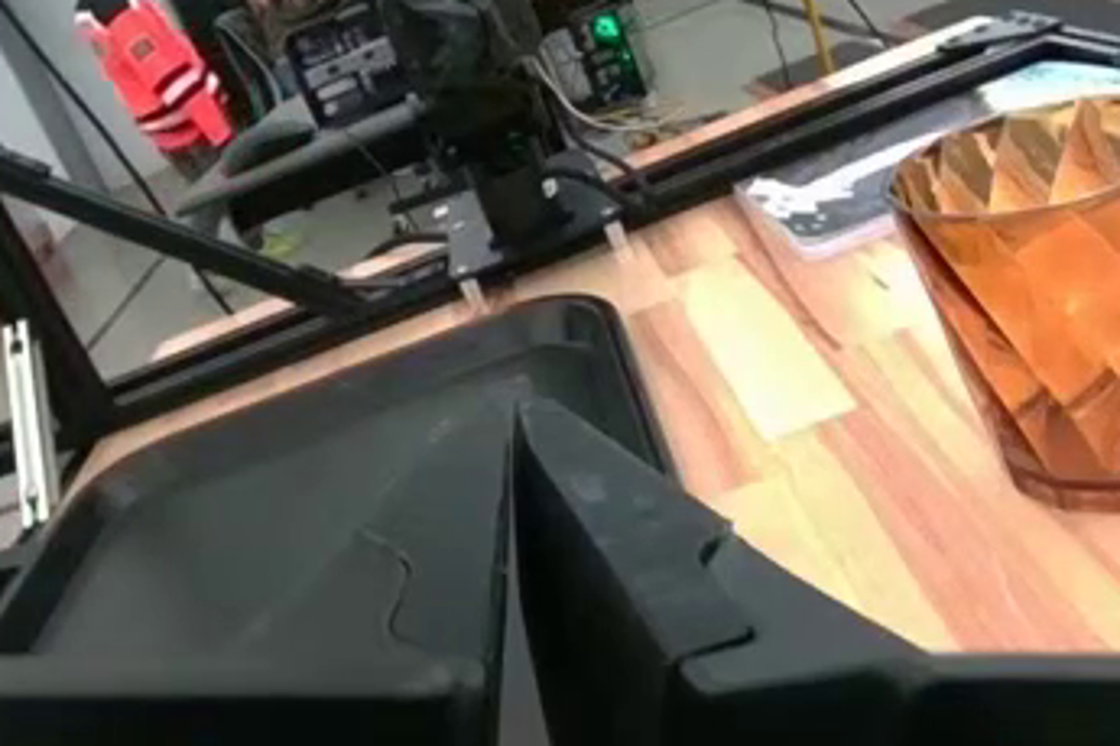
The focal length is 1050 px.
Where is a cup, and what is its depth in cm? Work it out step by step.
Position in the image: (1033, 170)
Endpoints: (1047, 109), (1064, 507)
Apparent size = √((1064 - 1047)² + (507 - 109)²) = 398 px
True size ≈ 13.1 cm
Distance from the camera = focal length × true size / apparent size = 1050 × 13.1 / 398 = 34.6 cm
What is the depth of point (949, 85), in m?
0.693
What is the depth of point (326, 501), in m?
0.543
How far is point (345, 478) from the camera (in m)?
0.557
